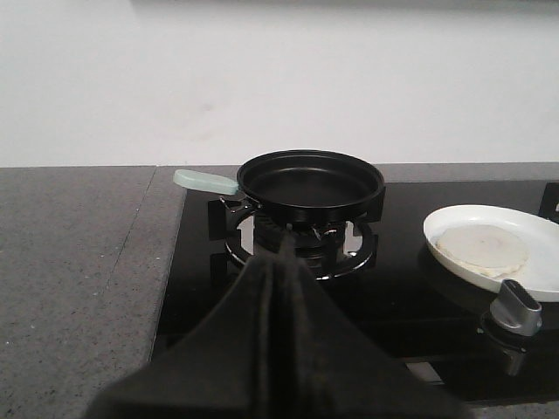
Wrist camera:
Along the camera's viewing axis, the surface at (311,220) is 16.6 inches out.
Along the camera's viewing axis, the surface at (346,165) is 21.1 inches out.
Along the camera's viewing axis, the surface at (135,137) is 28.6 inches out.
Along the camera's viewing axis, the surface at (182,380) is 2.4 inches out.
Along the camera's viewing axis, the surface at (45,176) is 27.2 inches out.
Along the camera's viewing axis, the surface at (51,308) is 15.9 inches out.
